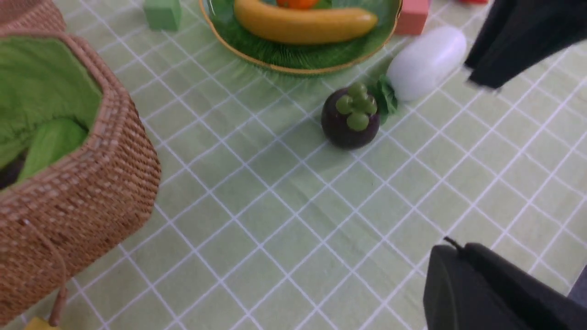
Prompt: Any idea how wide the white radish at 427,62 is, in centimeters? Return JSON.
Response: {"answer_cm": 5.8}

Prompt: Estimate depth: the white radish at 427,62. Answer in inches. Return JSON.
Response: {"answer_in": 18.8}

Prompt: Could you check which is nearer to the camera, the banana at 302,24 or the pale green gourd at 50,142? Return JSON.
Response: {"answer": "pale green gourd"}

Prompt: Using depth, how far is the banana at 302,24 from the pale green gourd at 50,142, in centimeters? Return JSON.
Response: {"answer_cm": 29.2}

